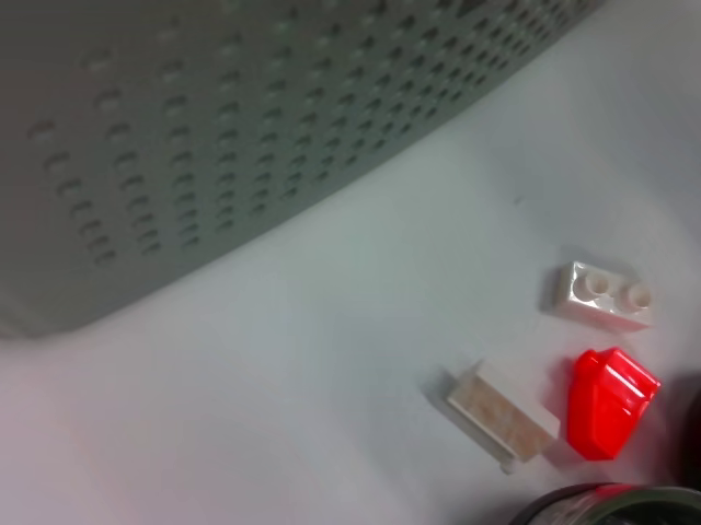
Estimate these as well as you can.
Question: What's the overall length of the white block at (x=599, y=295)?
Answer: 0.032 m

Question: Please check if the white block at (x=599, y=295)'s width goes beyond 0.03 m. Write 1 for yes and 0 for no.
Answer: 0

Question: Say the depth of the white block at (x=599, y=295).
Answer: 0.227 m

